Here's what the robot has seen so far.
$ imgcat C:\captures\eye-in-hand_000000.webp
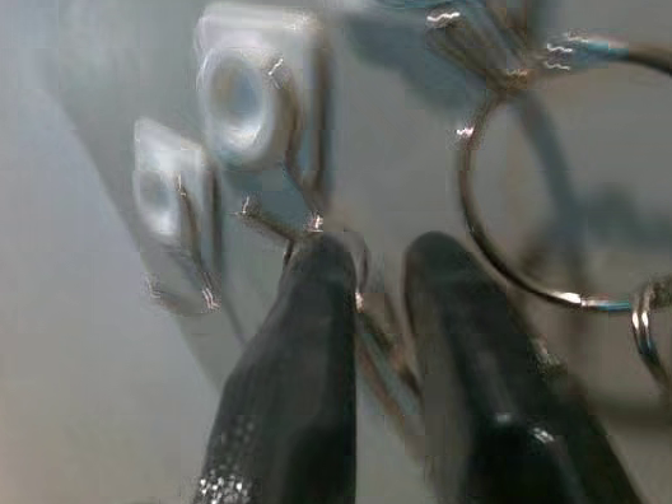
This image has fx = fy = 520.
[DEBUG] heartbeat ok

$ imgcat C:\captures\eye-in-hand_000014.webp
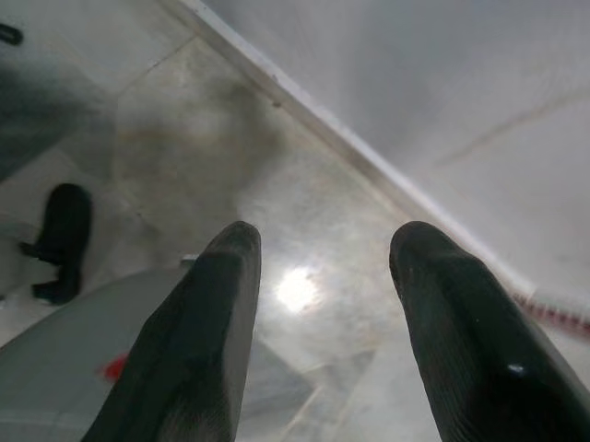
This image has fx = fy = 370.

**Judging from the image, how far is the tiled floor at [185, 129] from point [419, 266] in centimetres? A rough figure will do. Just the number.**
59

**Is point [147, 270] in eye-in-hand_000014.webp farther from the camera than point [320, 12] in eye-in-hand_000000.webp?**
Yep.

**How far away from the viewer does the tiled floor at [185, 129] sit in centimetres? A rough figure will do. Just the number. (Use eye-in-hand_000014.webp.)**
61

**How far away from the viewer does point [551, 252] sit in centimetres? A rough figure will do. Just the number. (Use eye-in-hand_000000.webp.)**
9

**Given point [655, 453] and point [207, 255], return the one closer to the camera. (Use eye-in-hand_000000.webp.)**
point [655, 453]

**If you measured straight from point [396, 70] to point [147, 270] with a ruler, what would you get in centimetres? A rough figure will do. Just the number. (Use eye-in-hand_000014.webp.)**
49

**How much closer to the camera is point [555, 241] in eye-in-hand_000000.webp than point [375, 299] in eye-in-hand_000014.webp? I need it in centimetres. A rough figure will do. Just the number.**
56

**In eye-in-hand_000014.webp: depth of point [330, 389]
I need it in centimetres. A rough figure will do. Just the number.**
65

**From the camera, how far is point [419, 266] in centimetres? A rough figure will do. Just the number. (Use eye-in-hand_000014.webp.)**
8

